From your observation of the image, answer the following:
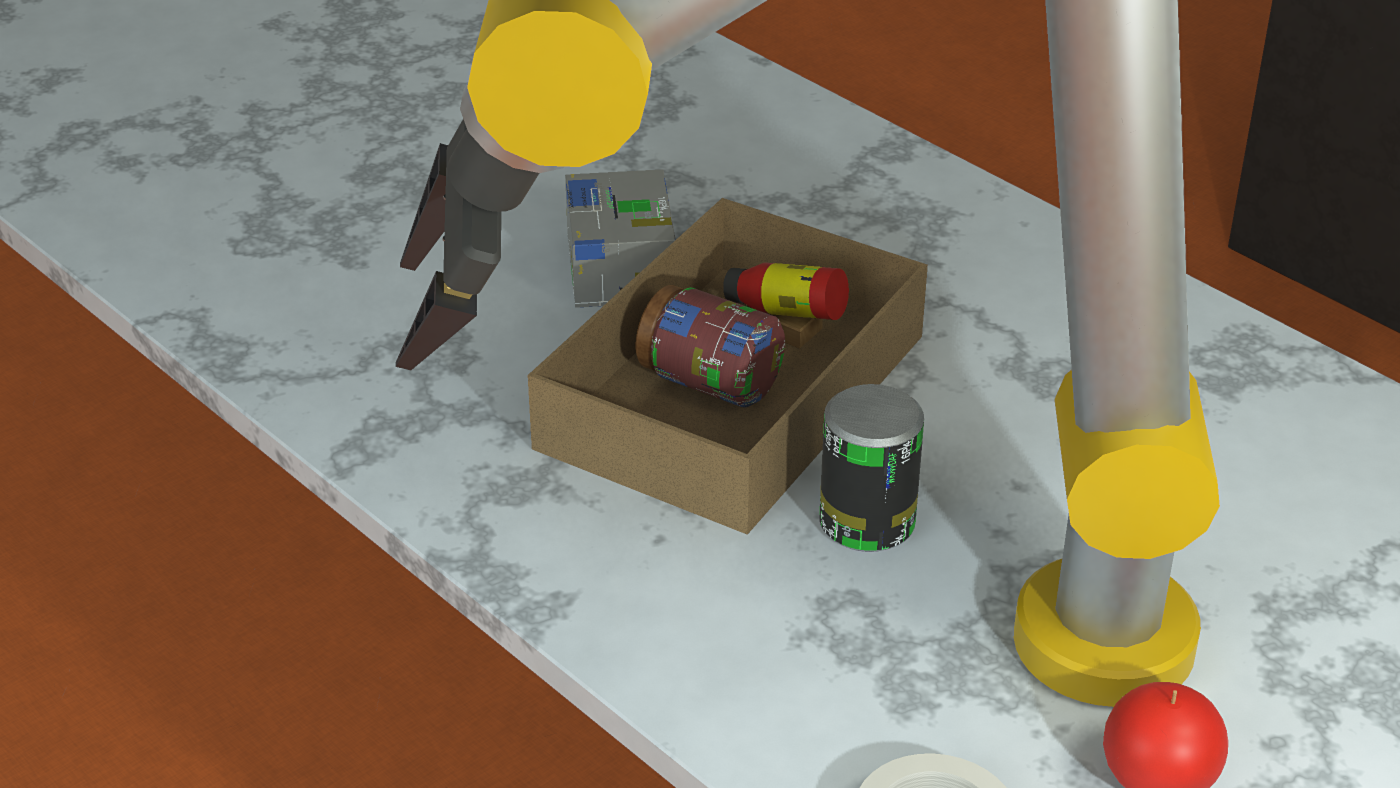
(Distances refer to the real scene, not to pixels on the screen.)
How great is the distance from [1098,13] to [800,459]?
576 millimetres

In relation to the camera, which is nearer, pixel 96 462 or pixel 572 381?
pixel 572 381

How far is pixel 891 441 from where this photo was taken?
5.264 ft

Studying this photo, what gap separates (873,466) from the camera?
1.61 m

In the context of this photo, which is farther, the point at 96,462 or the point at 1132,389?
the point at 96,462

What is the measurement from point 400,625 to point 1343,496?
1.26m

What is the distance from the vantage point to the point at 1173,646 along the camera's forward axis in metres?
1.54

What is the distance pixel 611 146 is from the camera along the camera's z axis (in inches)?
48.33

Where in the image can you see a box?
(614, 230)

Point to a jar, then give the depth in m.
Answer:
(710, 344), 1.766 m

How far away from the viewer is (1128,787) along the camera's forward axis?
1.45 meters

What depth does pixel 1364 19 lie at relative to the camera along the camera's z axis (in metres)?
2.92

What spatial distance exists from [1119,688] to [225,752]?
1.26 metres

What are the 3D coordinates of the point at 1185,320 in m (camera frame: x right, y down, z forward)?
(0.308, -0.047, 1.395)

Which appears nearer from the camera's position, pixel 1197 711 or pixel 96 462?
pixel 1197 711

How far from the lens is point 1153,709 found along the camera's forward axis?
1440mm

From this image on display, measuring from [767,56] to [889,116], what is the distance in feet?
0.91

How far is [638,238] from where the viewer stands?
1890 millimetres

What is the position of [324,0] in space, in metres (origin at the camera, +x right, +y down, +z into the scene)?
(-0.405, -0.424, 2.371)
